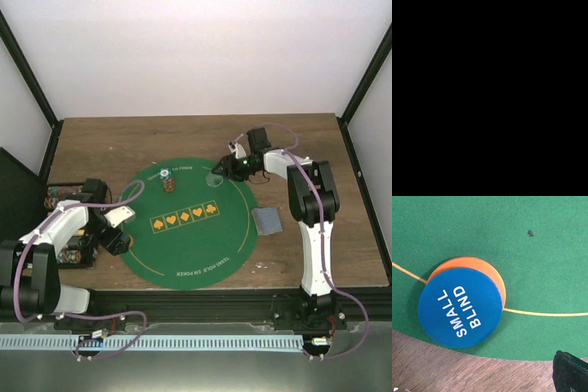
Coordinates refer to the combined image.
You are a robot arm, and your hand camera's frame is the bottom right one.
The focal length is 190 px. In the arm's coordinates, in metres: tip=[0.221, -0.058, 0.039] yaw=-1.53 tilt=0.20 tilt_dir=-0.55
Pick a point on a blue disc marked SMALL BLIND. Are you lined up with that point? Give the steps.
Blue disc marked SMALL BLIND: at (460, 308)
Going straight down, the gripper lands at: (463, 341)
Offset right in the image ≈ -0.001 m
Offset up in the image ≈ 0.022 m
Image right, in the arm's axes = (cos(yaw), sin(yaw)) = (cos(-1.53), sin(-1.53)) = (0.041, -0.999)
Image up, in the arm's axes = (-sin(yaw), cos(yaw)) = (0.999, 0.041)
Move = offset right * image right + offset up * image up = -0.001 * (0.041, -0.999) + 0.022 * (0.999, 0.041) = (0.022, 0.002) m
Goal = tip + move = (0.221, -0.058) + (0.022, 0.002) = (0.243, -0.056) m
Length of the move = sqrt(0.022^2 + 0.002^2) = 0.022 m
Lined up (within 0.02 m)? 0.022 >= 0.02, so no
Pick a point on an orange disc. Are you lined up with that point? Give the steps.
Orange disc: at (479, 267)
Going straight down, the gripper lands at: (463, 341)
Offset right in the image ≈ 0.011 m
Offset up in the image ≈ 0.044 m
Image right, in the arm's axes = (cos(yaw), sin(yaw)) = (cos(-1.53), sin(-1.53)) = (0.041, -0.999)
Image up, in the arm's axes = (-sin(yaw), cos(yaw)) = (0.999, 0.041)
Move = offset right * image right + offset up * image up = 0.011 * (0.041, -0.999) + 0.044 * (0.999, 0.041) = (0.044, -0.009) m
Goal = tip + move = (0.221, -0.058) + (0.044, -0.009) = (0.265, -0.067) m
Length of the move = sqrt(0.044^2 + (-0.009)^2) = 0.045 m
Lined up (within 0.02 m)? 0.045 >= 0.02, so no
